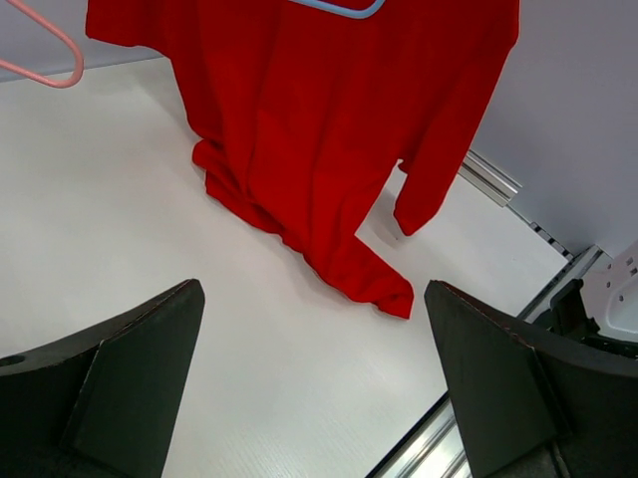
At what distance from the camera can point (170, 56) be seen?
0.521 metres

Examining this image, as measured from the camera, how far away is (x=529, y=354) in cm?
8.0

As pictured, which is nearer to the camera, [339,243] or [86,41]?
[339,243]

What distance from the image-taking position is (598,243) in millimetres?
659

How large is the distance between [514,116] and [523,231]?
0.646 ft

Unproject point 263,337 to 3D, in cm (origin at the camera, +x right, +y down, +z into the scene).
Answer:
(-6.2, 10.3, 42.5)

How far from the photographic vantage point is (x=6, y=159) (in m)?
0.479

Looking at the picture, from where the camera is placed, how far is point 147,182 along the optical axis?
512 millimetres

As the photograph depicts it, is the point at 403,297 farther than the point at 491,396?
Yes

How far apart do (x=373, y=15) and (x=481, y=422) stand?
399 millimetres

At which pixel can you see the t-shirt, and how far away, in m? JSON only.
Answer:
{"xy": [309, 128], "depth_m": 0.466}

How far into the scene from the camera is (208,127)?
1.816 feet

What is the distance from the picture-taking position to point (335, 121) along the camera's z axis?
1.491 feet

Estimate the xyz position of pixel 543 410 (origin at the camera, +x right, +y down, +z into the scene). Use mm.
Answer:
(43, 33, 75)

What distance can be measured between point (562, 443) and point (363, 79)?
0.416 metres

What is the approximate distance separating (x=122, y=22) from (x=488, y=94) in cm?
46.9

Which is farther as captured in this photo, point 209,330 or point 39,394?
point 209,330

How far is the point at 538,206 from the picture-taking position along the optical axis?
69.3 centimetres
